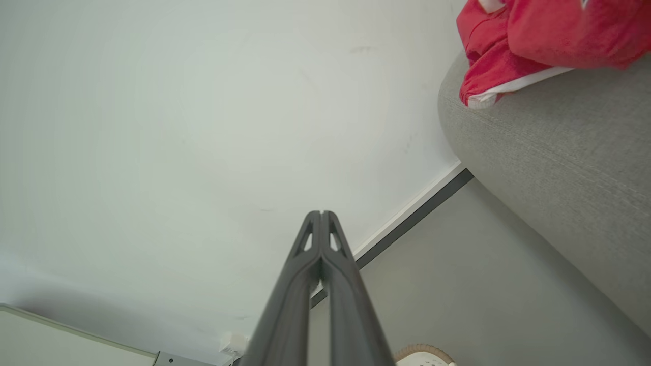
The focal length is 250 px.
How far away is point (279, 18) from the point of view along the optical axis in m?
0.43

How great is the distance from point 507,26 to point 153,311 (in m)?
1.13

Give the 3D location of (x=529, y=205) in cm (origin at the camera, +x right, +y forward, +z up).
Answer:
(21.9, 25.7, -0.2)

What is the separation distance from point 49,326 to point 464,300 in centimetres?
106.6

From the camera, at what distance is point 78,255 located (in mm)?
694

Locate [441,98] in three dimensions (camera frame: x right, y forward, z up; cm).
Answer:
(18.4, 38.5, 16.6)

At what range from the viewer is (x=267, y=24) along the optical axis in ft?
1.41

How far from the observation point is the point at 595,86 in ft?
0.57

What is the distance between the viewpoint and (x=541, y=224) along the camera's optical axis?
260mm

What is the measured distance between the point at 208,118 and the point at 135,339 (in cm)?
95.2

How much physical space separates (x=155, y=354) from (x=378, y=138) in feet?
2.98

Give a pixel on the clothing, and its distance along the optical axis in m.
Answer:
(533, 40), 0.159 m

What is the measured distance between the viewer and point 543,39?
15.3 centimetres

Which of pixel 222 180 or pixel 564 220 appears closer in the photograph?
pixel 564 220

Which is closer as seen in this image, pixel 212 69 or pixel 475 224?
pixel 212 69

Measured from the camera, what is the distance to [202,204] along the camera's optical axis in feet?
2.06

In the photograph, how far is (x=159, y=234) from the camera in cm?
67.2

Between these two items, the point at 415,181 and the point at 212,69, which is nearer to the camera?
the point at 212,69
